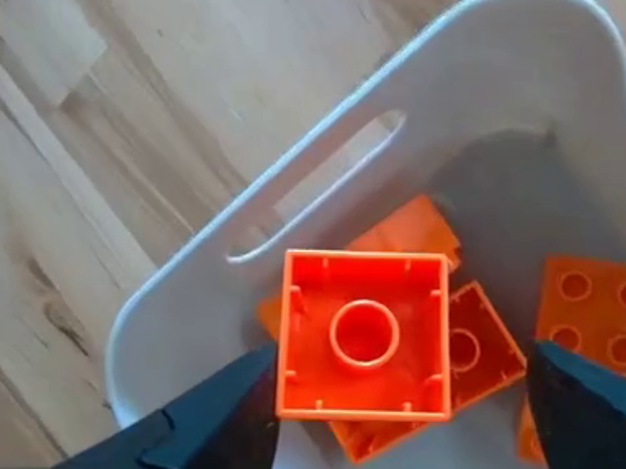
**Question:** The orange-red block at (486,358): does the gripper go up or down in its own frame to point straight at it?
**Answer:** Down.

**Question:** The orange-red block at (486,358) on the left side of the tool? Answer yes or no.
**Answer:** No.

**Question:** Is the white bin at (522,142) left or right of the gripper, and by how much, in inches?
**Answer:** Right: 1.7 inches.

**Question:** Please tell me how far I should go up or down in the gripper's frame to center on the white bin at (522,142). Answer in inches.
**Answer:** Up: 1.4 inches.

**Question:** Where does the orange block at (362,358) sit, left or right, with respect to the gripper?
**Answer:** Left.

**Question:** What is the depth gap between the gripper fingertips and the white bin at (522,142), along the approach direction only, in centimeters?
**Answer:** 8.5 centimeters.

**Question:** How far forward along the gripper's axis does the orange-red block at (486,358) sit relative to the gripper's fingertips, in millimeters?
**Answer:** 49 millimeters.

